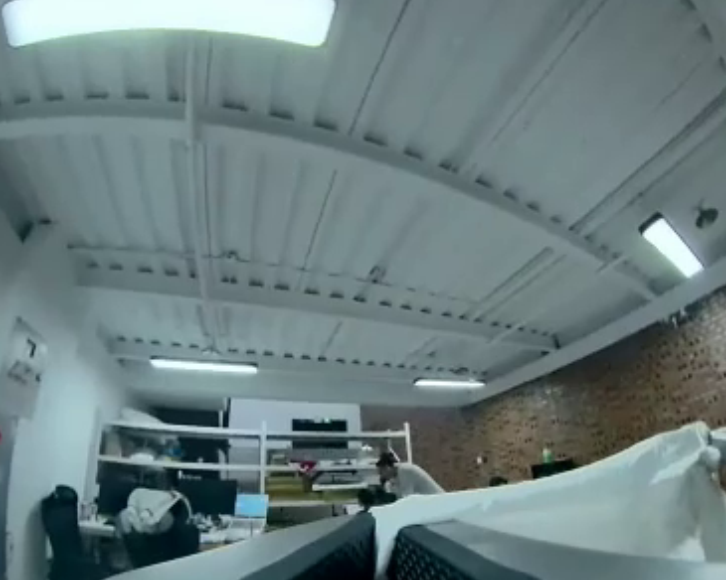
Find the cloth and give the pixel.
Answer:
(595, 487)

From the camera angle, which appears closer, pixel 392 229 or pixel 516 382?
pixel 392 229

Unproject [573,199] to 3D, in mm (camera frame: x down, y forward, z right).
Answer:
(-694, 1885, 1462)

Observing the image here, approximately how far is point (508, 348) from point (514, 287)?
5.449ft

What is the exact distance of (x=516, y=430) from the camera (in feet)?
12.81

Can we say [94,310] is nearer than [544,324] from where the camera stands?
Yes

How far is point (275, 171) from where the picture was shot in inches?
67.40

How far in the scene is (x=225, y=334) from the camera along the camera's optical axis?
328.4 cm

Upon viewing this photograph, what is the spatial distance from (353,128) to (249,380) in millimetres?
3516

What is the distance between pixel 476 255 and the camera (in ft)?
7.86

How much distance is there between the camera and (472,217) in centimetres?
206.2

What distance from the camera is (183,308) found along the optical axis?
2.75 m

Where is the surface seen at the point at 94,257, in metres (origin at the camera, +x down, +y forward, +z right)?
(-0.374, 2.020, -2.184)

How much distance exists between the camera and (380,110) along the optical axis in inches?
57.49

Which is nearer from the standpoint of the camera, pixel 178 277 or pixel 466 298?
pixel 178 277

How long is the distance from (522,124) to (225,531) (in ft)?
12.20

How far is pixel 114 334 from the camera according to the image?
303.7 cm

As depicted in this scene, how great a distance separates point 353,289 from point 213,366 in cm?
172.2
